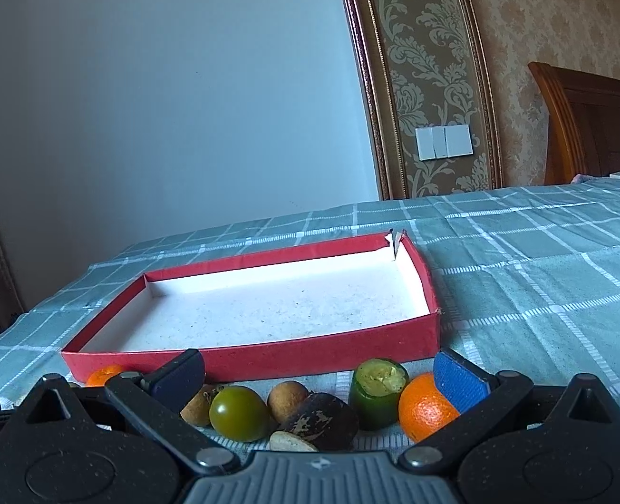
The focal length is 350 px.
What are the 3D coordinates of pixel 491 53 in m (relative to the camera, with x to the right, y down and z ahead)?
(0.570, -0.641, 0.898)

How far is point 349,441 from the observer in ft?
0.512

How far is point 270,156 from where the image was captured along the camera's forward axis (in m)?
0.932

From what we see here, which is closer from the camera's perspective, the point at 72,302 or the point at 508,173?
the point at 72,302

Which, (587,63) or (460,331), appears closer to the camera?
(460,331)

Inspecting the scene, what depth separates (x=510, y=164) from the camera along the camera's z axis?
3.284ft

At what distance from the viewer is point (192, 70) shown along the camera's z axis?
84.7cm

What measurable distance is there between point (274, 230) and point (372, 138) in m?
0.402

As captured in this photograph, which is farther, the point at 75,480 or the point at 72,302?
the point at 72,302

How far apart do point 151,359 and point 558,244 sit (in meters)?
0.446

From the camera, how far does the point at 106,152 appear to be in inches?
34.62

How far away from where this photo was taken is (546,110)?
0.972 metres

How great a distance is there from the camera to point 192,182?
3.056ft

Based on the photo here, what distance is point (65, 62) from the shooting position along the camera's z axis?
78.7 cm

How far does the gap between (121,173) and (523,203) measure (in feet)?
3.242

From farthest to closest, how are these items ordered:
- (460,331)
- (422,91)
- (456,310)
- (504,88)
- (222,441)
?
(504,88) > (422,91) > (456,310) > (460,331) > (222,441)

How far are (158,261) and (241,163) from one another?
0.424 meters

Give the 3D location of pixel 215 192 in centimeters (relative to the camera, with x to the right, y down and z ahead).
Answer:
(-25.9, -16.3, 94.5)

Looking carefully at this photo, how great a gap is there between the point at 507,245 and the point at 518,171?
809 millimetres

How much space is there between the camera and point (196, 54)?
0.835 meters

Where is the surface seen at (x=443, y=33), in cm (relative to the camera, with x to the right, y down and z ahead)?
(37.4, -62.8, 82.2)

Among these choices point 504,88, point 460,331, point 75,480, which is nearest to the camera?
point 75,480

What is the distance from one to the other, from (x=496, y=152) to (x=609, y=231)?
0.655 m
